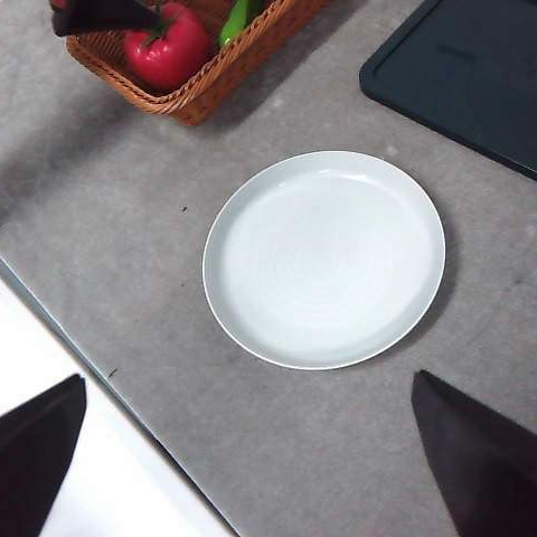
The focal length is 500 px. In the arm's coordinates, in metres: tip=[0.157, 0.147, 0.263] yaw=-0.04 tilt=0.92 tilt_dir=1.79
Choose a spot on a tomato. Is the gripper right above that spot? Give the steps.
Tomato: at (168, 50)
Where the gripper would land: (368, 490)
Offset right in the picture ≈ -0.136 m
Offset up in the picture ≈ 0.377 m
Picture right, in the arm's axes = (cos(yaw), sin(yaw)) = (cos(-0.04), sin(-0.04)) = (0.999, -0.040)
Picture up, in the arm's axes = (-sin(yaw), cos(yaw)) = (0.040, 0.999)
Move = offset right · picture right + offset up · picture up = -0.136 · (0.999, -0.040) + 0.377 · (0.040, 0.999) = (-0.121, 0.382) m
Target = tip + move = (0.157, 0.147) + (-0.121, 0.382) = (0.036, 0.529) m
Length of the move = √((-0.121)² + 0.382²) = 0.401 m
Lined up (within 0.02 m)? 0.401 ≥ 0.02, so no
